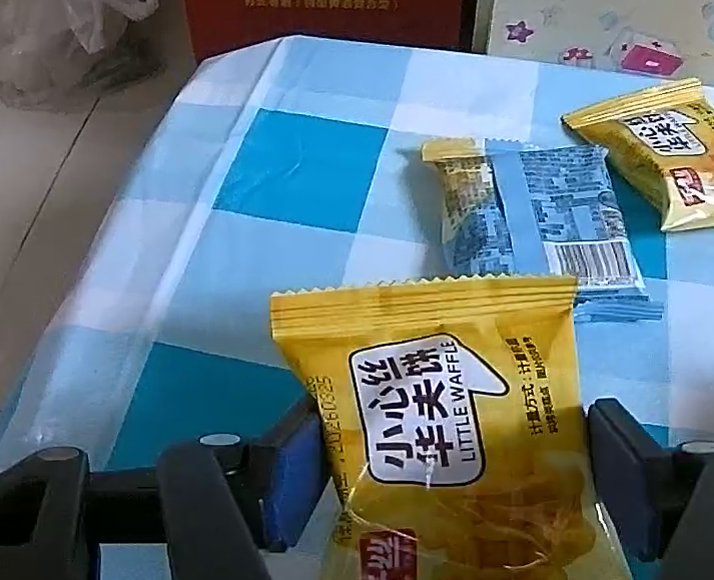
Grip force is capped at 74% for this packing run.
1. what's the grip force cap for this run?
74%
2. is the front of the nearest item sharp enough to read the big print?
Yes, large print is readable
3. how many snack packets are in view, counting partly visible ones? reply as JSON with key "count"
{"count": 3}
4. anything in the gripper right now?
Yes, it has a yellow Little Waffle packet between its jaws.
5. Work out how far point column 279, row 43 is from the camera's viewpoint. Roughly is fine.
32 cm.
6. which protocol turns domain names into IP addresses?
DNS
